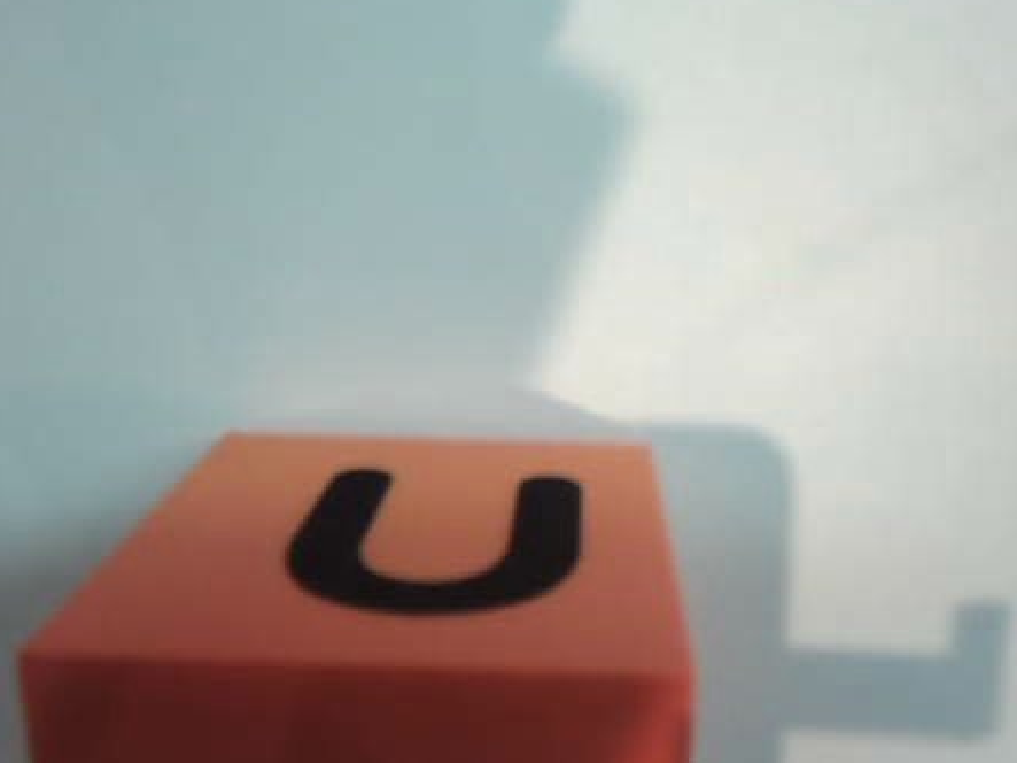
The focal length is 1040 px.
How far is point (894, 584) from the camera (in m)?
0.13
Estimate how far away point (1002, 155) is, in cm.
11.7
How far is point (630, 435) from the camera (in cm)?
12.9
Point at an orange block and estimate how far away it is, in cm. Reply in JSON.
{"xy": [373, 683], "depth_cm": 7.8}
